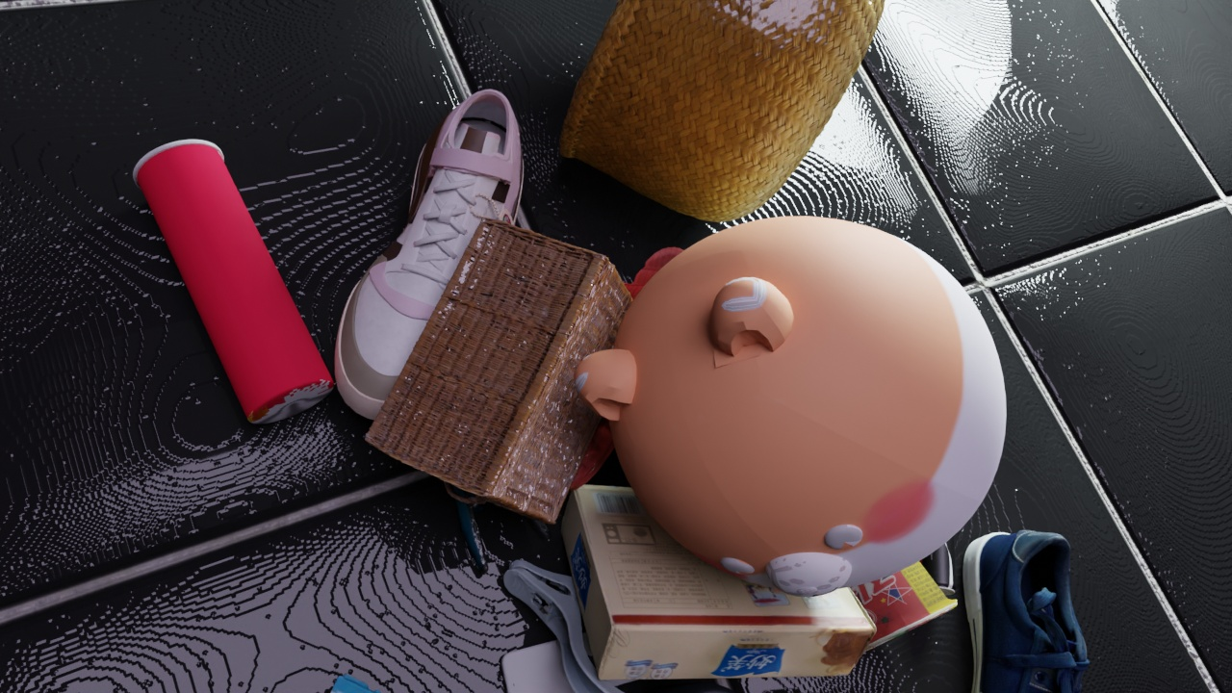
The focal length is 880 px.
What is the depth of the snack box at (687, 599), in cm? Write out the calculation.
Edge pixels: (583, 624), (871, 618)
Actual span across the view ≈ 22.5 cm
Span in the image = √((871 − 583)² + (624 − 618)²) = 288 px
Depth = focal length × actual span ÷ span in the image = 880 × 22.5 ÷ 288 = 68.8 cm
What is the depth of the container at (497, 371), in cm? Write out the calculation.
Edge pixels: (570, 243), (460, 490)
Actual span across the view ≈ 20.0 cm
Span in the image = √((570 − 460)² + (490 − 243)²) = 270 px
Depth = focal length × actual span ÷ span in the image = 880 × 20.0 ÷ 270 = 65.2 cm
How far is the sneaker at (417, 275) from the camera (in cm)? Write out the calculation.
Edge pixels: (517, 119), (333, 373)
Actual span across the view ≈ 24.8 cm
Span in the image = √((517 − 333)² + (373 − 119)²) = 314 px
Depth = focal length × actual span ÷ span in the image = 880 × 24.8 ÷ 314 = 69.5 cm
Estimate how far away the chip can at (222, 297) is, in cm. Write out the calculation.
Edge pixels: (164, 143), (297, 414)
Actual span across the view ≈ 23.5 cm
Span in the image = √((297 − 164)² + (414 − 143)²) = 302 px
Depth = focal length × actual span ÷ span in the image = 880 × 23.5 ÷ 302 = 68.5 cm
